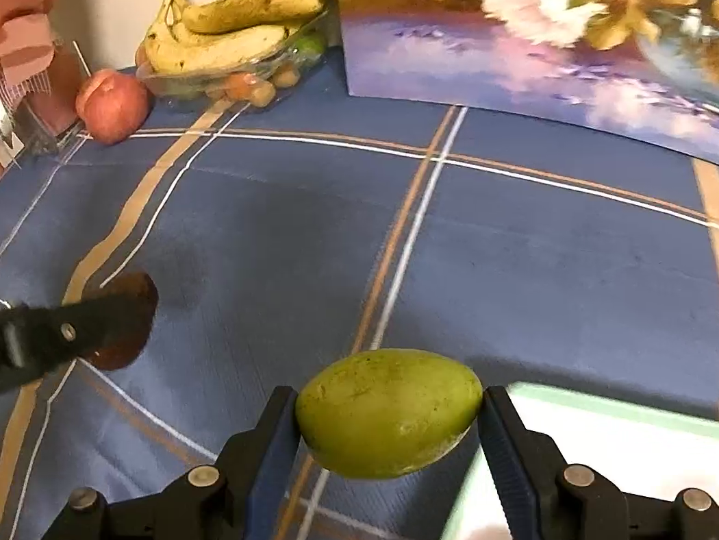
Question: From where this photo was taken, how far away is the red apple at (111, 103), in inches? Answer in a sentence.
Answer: From the lens, the red apple at (111, 103) is about 13.0 inches away.

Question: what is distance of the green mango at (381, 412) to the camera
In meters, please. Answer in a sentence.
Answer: In this image, the depth of the green mango at (381, 412) is roughly 0.100 meters.

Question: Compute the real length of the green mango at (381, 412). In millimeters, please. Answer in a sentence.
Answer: The longest measurement of the green mango at (381, 412) is around 50 millimeters.

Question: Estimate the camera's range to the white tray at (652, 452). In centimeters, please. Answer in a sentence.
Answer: The white tray at (652, 452) has a depth from the camera of 15.8 centimeters.

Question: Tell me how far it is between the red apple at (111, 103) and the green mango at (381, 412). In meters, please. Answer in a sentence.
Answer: The direct distance between the red apple at (111, 103) and the green mango at (381, 412) works out to 0.420 meters.

